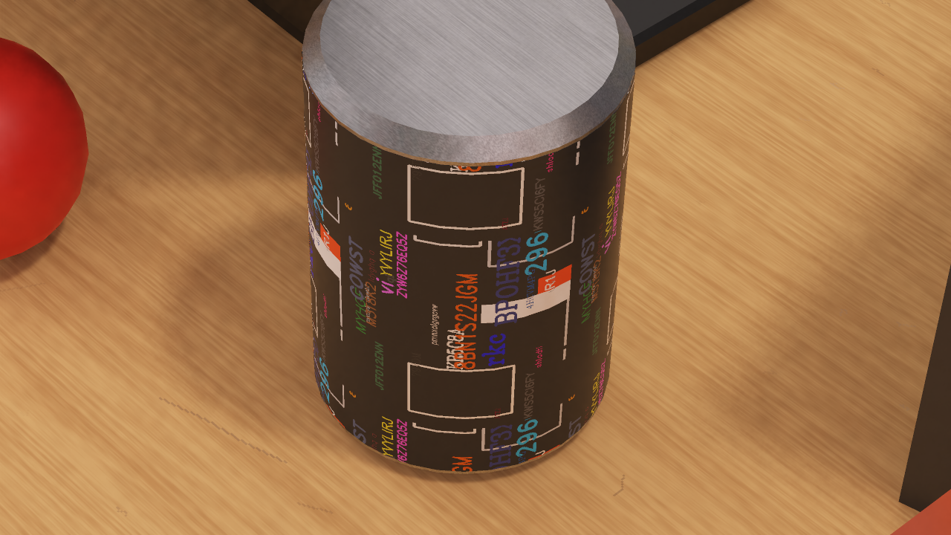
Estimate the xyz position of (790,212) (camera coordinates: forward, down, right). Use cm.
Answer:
(67.4, -1.5, 8.5)

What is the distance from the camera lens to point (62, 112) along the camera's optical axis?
0.632 m

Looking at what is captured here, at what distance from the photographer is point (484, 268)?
0.552 m

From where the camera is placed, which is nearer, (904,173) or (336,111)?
(336,111)

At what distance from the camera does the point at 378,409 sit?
1.949ft

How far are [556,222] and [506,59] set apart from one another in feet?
0.123

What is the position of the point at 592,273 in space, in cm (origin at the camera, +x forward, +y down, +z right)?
(57.3, 0.1, 2.7)

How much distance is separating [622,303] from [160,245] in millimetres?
123

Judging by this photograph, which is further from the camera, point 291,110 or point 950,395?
point 291,110

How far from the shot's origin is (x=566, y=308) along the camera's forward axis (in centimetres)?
57.3

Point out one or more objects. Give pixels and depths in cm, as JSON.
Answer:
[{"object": "can", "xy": [465, 221], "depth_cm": 54.2}]

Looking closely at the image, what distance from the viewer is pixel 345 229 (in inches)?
22.04

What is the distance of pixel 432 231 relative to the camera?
0.545m

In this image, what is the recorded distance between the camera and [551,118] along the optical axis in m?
0.534

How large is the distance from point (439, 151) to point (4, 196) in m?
0.142

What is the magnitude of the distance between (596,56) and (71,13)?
230mm

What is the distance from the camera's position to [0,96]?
2.037ft

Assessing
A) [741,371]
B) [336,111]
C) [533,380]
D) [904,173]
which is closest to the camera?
[336,111]
